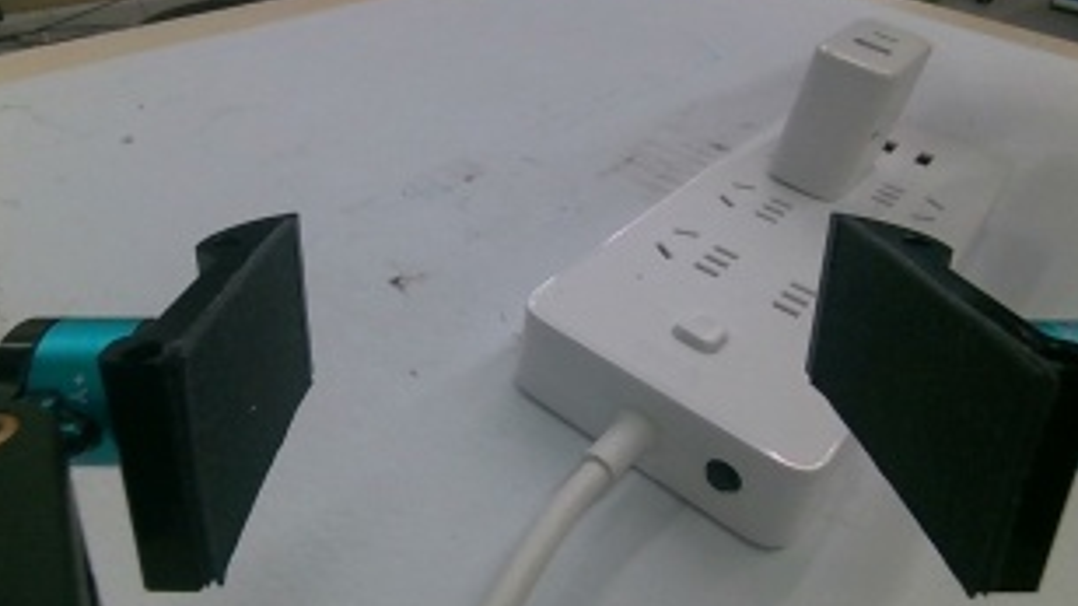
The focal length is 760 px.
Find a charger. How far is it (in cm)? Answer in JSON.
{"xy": [852, 106], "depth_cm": 24.9}
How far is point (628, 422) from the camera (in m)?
0.192
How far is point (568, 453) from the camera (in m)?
0.208
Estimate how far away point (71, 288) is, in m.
0.249
